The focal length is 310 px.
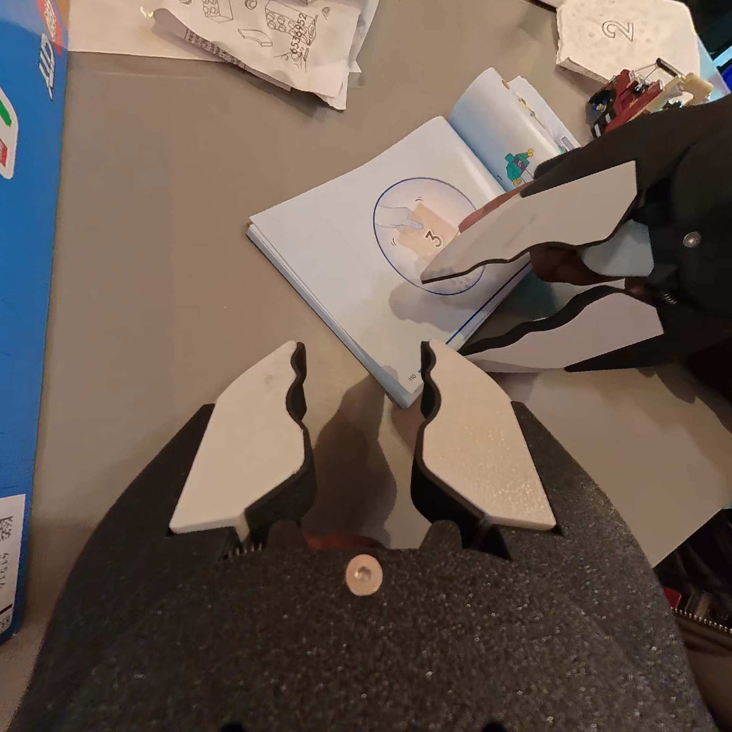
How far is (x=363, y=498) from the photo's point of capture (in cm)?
14.9

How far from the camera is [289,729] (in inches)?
1.43

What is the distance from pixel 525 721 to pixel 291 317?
0.499ft

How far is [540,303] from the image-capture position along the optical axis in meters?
0.232

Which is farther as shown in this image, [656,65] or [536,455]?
[656,65]

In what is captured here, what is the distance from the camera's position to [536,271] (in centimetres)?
19.1

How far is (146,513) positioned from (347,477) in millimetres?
96

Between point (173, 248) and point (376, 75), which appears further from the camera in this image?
point (376, 75)

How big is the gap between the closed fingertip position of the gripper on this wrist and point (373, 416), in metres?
0.041

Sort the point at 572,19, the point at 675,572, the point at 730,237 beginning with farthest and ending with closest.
the point at 572,19
the point at 675,572
the point at 730,237

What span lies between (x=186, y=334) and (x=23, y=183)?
72mm

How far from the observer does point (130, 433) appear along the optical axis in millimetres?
123

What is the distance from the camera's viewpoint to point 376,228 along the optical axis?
193 mm

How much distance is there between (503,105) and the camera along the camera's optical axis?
0.218 m

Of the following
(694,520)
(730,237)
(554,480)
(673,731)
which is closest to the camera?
(673,731)

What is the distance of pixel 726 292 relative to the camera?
123 millimetres

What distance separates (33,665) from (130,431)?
7.5cm

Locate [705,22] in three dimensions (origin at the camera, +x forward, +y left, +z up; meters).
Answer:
(1.431, -1.584, 1.602)

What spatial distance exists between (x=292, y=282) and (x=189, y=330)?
0.182 feet

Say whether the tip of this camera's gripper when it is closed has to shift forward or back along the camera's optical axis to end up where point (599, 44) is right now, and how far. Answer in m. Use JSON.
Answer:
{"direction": "forward", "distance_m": 0.234}

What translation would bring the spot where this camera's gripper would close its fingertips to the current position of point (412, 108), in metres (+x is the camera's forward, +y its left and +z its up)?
(0.095, -0.037, 0.191)

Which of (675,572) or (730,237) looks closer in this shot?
(730,237)

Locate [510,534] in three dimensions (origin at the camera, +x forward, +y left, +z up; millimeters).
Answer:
(59, -28, -32)

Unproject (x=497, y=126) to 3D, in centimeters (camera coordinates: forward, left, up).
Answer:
(22.1, -9.4, 17.2)

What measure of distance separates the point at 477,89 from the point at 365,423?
0.245 metres

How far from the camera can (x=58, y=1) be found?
0.502ft

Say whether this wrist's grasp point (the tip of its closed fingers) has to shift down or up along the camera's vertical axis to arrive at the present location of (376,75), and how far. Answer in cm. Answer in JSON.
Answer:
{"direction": "up", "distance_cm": 21.1}
